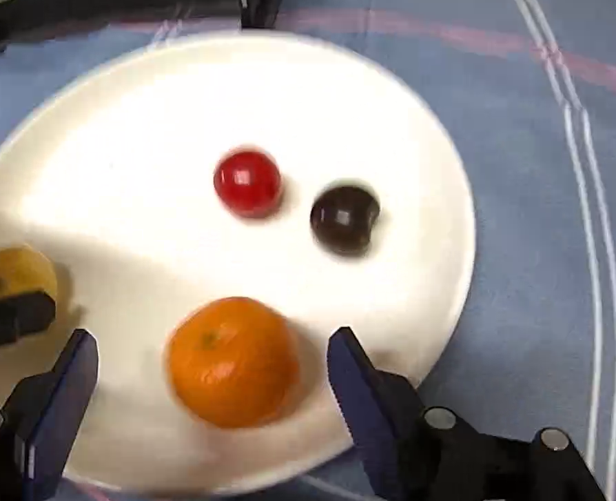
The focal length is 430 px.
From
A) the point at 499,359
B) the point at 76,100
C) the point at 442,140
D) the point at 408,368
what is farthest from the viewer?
the point at 76,100

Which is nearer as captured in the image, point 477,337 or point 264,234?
point 477,337

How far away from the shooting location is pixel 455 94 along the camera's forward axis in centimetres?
23.4

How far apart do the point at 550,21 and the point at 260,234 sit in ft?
0.974

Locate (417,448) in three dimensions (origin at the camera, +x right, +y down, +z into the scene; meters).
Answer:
(0.022, 0.037, 0.073)

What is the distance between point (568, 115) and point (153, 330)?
0.264m

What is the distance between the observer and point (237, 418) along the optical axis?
12.8cm

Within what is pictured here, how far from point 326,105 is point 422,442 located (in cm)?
18.9

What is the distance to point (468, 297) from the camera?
0.177 meters

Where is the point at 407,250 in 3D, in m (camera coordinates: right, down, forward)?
(0.043, 0.000, 0.179)

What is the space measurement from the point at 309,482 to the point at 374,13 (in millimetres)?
304

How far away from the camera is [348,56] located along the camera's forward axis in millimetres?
222

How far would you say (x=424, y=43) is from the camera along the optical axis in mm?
261

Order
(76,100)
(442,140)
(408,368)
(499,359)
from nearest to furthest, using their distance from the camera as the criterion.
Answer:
(408,368), (499,359), (442,140), (76,100)

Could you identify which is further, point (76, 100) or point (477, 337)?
point (76, 100)

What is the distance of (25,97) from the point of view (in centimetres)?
27.4

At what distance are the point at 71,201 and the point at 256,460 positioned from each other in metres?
0.176

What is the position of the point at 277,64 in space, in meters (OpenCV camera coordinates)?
(-0.015, -0.109, 0.234)

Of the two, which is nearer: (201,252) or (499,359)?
(499,359)

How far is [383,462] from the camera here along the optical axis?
0.247 ft

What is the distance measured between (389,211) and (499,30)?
0.633 ft

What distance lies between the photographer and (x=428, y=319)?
0.149 metres

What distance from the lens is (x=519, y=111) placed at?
0.223 m
